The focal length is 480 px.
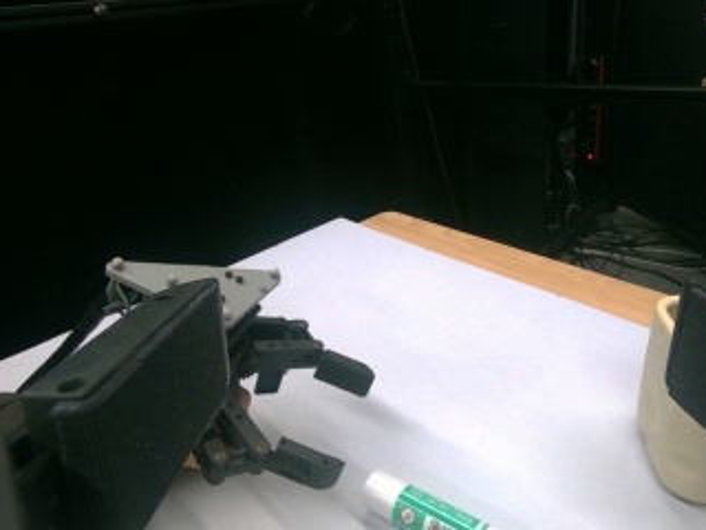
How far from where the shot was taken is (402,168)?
1502 millimetres

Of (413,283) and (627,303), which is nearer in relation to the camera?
(627,303)

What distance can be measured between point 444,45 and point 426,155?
32.5cm

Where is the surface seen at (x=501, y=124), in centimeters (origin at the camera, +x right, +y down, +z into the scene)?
(46.4, -43.6, 145.6)

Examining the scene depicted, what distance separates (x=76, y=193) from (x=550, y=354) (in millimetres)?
1010

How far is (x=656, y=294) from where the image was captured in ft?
1.62

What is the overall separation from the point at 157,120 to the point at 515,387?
3.338ft

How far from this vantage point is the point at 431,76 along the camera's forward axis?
140.6 cm

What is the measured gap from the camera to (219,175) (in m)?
1.24

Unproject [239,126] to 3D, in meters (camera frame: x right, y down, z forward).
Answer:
(-0.286, -0.350, 1.244)

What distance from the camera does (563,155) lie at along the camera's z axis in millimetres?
1734

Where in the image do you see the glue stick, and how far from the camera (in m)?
[418, 509], 0.286 m

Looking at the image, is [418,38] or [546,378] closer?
[546,378]

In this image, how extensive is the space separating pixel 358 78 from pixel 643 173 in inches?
44.50

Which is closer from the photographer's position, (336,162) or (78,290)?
(78,290)

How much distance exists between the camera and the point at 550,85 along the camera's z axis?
110.5 centimetres

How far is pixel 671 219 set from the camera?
164.0 cm

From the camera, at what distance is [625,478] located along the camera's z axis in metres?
0.30
